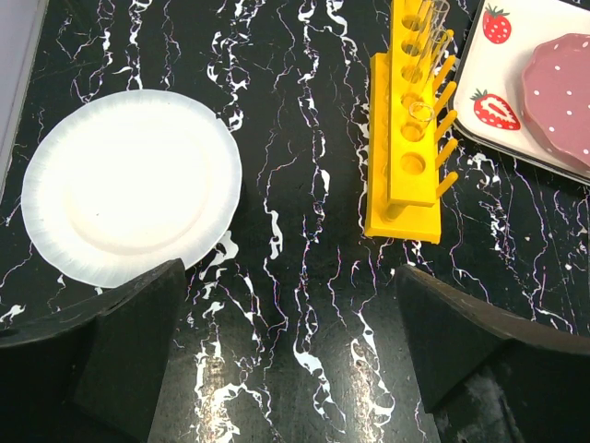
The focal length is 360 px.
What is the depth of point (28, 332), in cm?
7.3
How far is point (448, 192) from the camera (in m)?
0.398
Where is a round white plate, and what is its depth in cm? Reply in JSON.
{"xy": [132, 184], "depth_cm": 37.3}
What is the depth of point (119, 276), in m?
0.319
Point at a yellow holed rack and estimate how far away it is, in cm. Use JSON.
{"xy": [404, 193], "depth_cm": 29.6}
